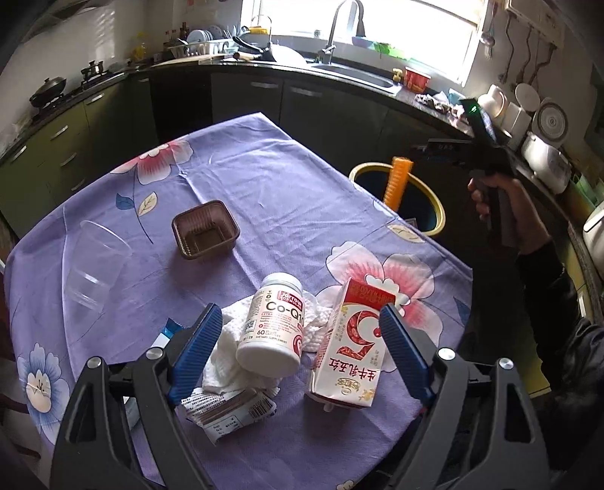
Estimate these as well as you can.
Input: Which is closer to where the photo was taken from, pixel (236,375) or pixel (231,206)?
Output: Comparing how far pixel (236,375) and pixel (231,206) are from the camera, the nearer is pixel (236,375).
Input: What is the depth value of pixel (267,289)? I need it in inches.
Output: In this image, the depth of pixel (267,289) is roughly 7.2 inches.
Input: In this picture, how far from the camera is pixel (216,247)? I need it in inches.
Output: Seen from the camera, pixel (216,247) lies at a depth of 9.2 inches.
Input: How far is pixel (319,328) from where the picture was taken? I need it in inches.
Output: From where the picture was taken, pixel (319,328) is about 8.4 inches away.
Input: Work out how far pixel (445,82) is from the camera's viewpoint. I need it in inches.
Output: Pixel (445,82) appears at a camera distance of 31.0 inches.
